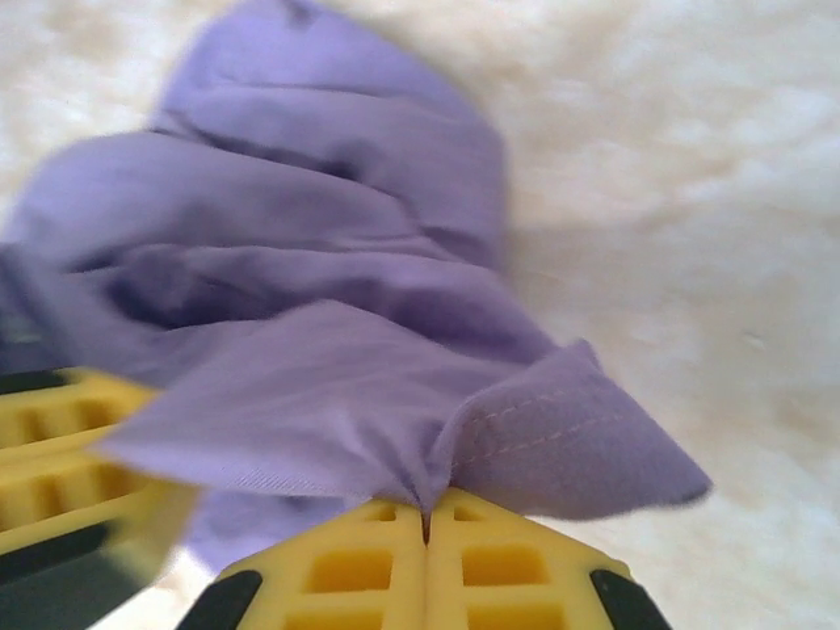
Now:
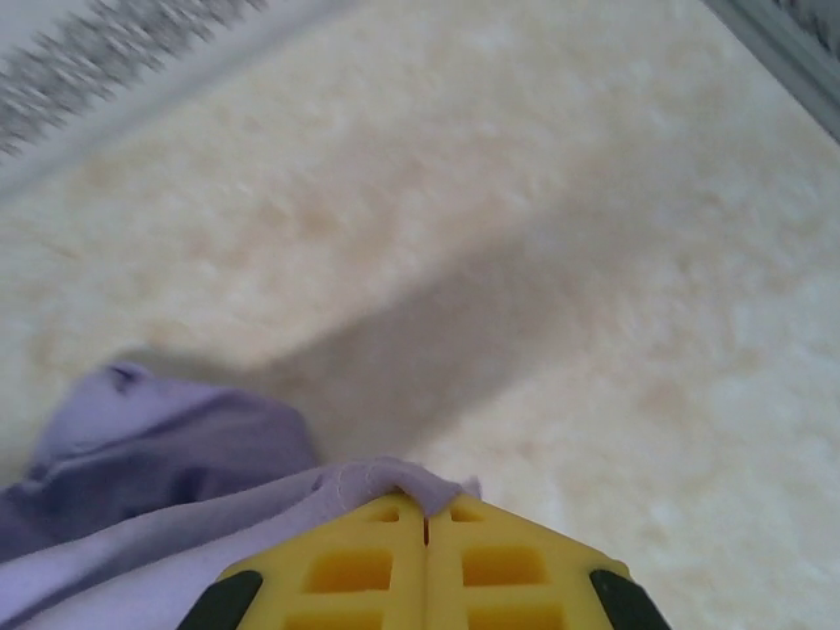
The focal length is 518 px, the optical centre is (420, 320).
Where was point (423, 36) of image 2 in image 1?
out of view
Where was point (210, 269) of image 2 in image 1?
out of view
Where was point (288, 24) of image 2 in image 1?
out of view
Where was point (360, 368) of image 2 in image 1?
[606, 71]
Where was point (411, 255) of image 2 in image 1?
out of view
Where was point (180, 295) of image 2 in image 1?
out of view
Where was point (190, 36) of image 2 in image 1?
out of view
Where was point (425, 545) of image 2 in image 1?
on the gripper
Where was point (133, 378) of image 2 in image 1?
[303, 11]
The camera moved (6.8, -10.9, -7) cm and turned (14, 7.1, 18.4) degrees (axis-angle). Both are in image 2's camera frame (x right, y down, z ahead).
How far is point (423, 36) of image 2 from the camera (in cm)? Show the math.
Same point in image 1: out of view, so can't triangulate
Depth ≈ 45.3 cm
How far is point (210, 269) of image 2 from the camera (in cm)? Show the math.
Same point in image 1: out of view, so can't triangulate
Depth ≈ 43.4 cm
